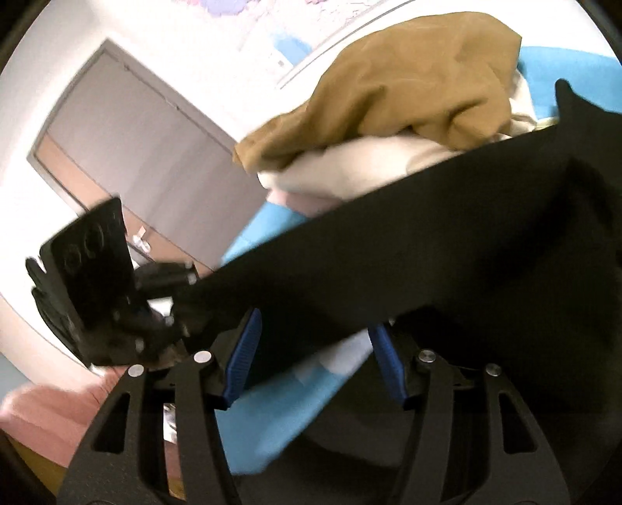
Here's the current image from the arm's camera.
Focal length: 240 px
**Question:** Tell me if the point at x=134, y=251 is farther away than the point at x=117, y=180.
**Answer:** yes

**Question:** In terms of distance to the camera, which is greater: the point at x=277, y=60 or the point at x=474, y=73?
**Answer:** the point at x=277, y=60

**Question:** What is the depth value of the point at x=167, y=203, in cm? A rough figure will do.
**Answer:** approx. 120 cm

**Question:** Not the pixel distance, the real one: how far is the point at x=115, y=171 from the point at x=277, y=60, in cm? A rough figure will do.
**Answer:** approx. 121 cm

